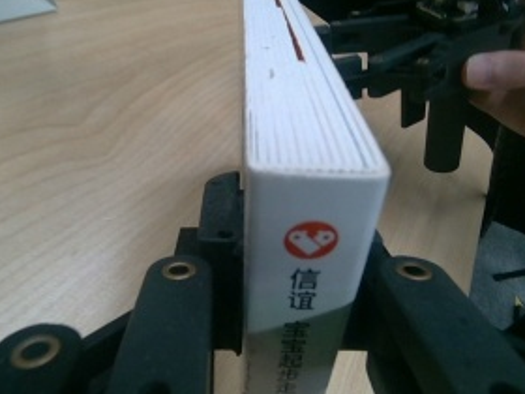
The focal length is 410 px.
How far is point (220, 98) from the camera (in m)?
0.304
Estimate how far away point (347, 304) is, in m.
0.070
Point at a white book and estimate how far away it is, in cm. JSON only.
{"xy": [315, 179], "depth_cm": 5.5}
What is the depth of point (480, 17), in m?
0.215
